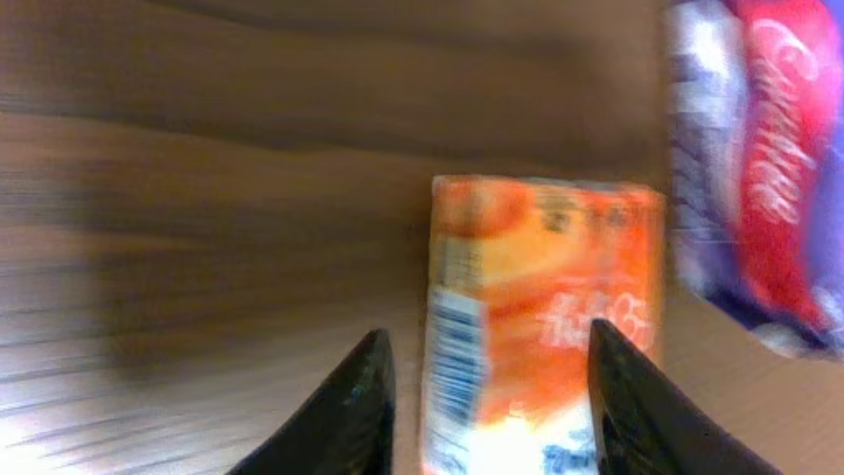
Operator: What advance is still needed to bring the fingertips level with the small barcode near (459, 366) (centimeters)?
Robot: 1.1 cm.
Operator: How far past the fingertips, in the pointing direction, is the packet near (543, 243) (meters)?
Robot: 0.022 m.
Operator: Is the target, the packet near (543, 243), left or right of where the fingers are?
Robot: Right.
